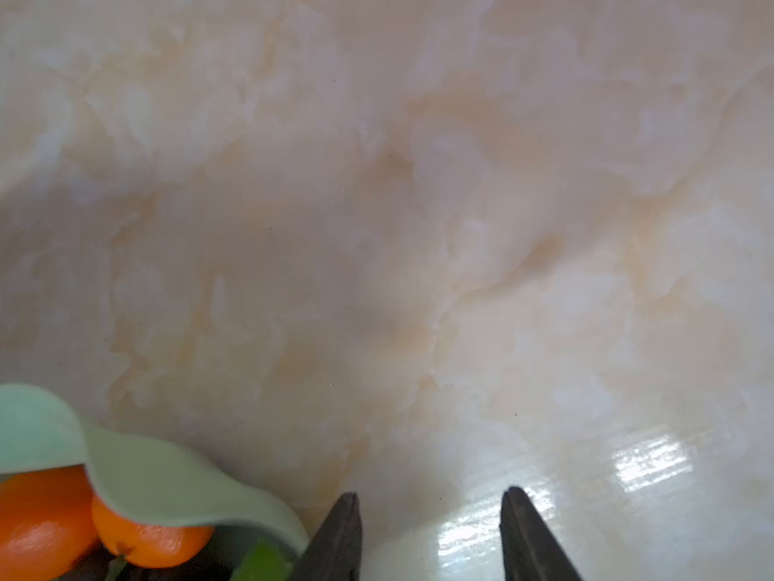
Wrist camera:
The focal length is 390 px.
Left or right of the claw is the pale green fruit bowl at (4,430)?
Left.

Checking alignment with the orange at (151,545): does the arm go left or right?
Left.

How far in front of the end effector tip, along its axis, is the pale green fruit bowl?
0.021 m.

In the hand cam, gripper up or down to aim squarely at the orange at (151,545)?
Down.

